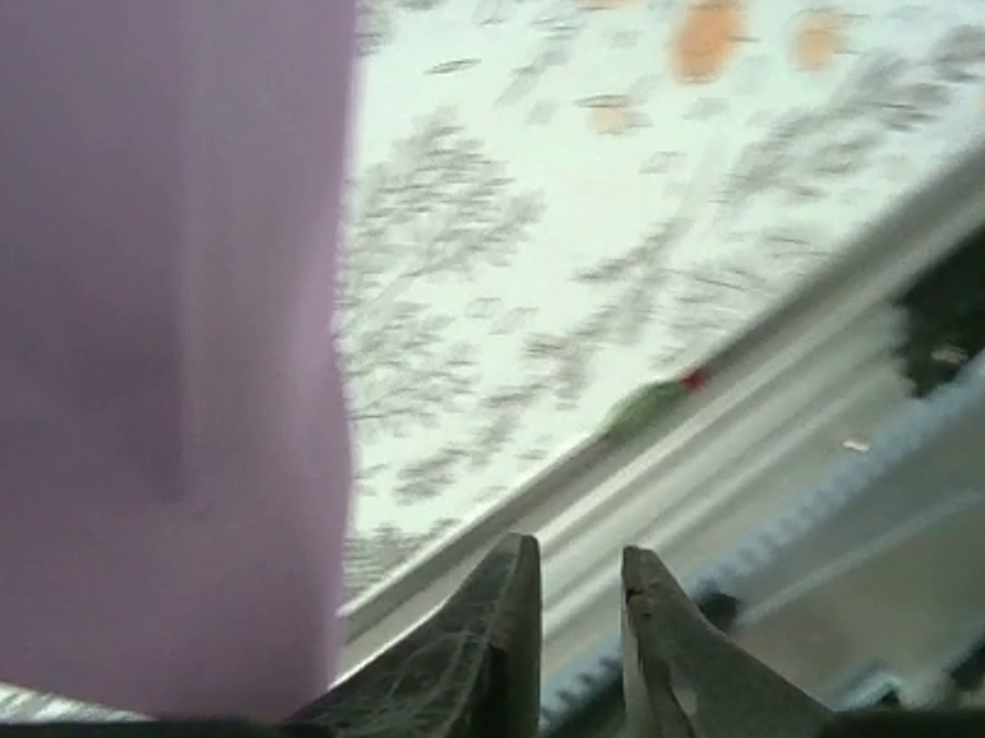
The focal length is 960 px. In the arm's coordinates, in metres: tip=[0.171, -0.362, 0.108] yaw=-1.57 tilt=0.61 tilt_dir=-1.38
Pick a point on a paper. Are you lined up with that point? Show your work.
Paper: pixel (69, 267)
Spot straight below the gripper: (326, 271)
Error right in the picture ~ -0.048 m
Error up in the picture ~ 0.021 m
Picture right, in the arm's axes = (cos(yaw), sin(yaw)) = (cos(-1.57), sin(-1.57)) = (0.001, -1.000)
Picture up, in the arm's axes = (-sin(yaw), cos(yaw)) = (1.000, 0.001)
Move = error right * picture right + error up * picture up = -0.048 * (0.001, -1.000) + 0.021 * (1.000, 0.001) = (0.021, 0.048) m
Target = tip + move = (0.171, -0.362) + (0.021, 0.048) = (0.192, -0.314) m
Distance to move = sqrt(0.021**2 + 0.048**2) = 0.052 m
Lined up (within 0.02 m)? 0.052 >= 0.02, so no
